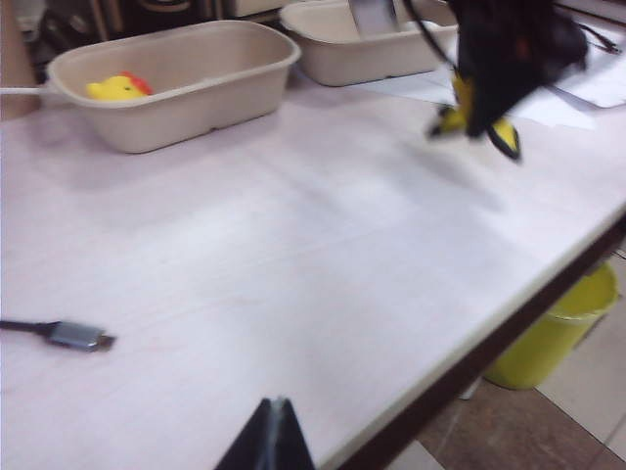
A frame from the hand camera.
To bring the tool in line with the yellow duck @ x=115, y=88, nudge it left.
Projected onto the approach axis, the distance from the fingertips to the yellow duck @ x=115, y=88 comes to 26.4 centimetres.
